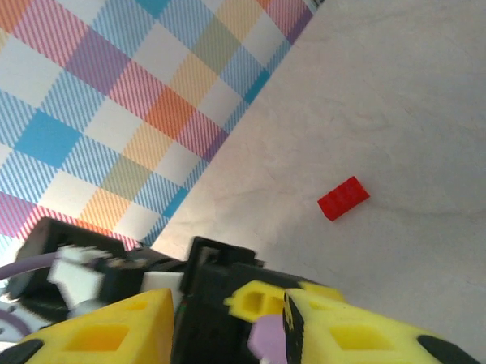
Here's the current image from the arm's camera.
- Measured horizontally, which side edge of the photo is a shorter distance from the red brick seen at [343, 198]: left or right?
- Right
- If the arm reached for the image centre instead of the red brick seen at [343, 198], which way would it need to shift to reach the red brick seen at [343, 198], right or left?
- Right
